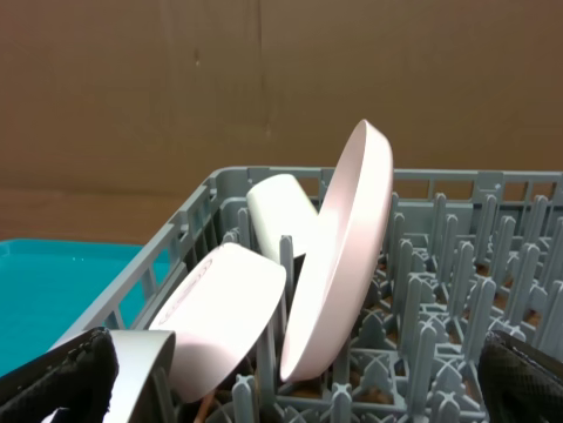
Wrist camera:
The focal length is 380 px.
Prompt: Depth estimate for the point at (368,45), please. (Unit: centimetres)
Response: 51.3 centimetres.

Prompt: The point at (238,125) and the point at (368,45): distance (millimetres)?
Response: 227 millimetres.

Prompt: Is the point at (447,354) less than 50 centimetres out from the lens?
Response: Yes.

